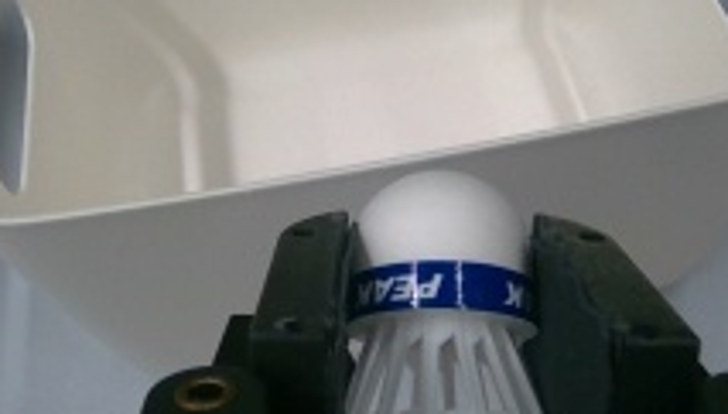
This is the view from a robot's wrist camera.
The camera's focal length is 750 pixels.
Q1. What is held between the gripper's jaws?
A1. a white shuttlecock

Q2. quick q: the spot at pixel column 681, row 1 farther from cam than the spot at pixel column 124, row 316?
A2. Yes.

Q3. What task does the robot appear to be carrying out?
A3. moving a shuttlecock at a bin

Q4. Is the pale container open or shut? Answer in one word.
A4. open

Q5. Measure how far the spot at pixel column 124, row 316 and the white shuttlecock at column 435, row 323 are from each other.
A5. 157 millimeters.

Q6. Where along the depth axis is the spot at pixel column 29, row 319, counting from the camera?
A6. 320 millimeters.

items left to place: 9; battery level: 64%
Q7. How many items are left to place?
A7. 9 items

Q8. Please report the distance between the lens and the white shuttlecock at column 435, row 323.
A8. 92 millimeters.

